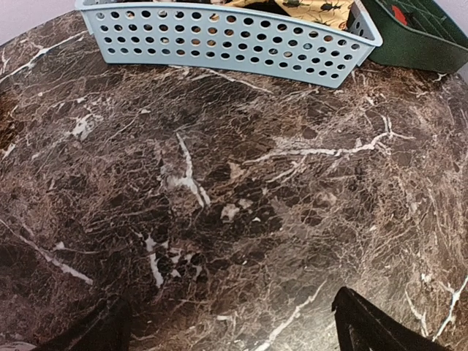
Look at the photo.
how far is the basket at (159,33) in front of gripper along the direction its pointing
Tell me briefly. 173 millimetres forward.
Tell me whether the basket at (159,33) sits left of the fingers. Yes.
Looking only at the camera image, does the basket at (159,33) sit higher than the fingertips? Yes.
